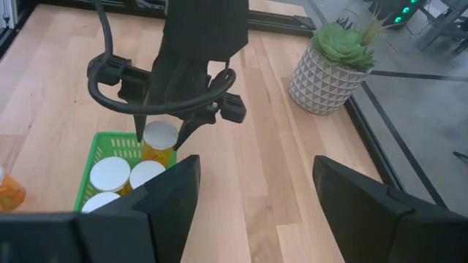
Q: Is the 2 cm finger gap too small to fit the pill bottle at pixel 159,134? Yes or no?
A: Yes.
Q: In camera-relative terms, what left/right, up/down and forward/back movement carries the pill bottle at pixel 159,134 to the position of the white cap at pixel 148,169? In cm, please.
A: Left: 1.3 cm, down: 4.5 cm, back: 0.5 cm.
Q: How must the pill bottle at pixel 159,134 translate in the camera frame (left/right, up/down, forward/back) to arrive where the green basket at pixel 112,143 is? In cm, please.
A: Left: 7.3 cm, down: 1.4 cm, forward: 2.3 cm.
